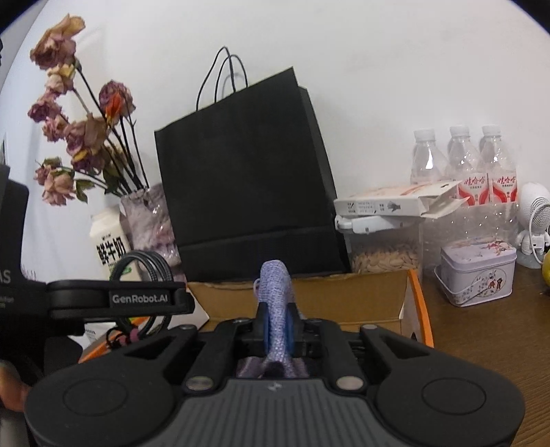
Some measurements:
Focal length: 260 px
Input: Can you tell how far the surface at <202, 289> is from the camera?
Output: 38.0 centimetres.
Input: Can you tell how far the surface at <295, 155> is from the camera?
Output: 28.9 centimetres.
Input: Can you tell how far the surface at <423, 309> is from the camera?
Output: 18.1 centimetres.
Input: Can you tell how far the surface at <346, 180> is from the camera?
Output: 39.5 centimetres.
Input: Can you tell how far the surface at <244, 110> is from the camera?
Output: 29.3 centimetres.
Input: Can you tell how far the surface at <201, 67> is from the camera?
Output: 39.6 centimetres.
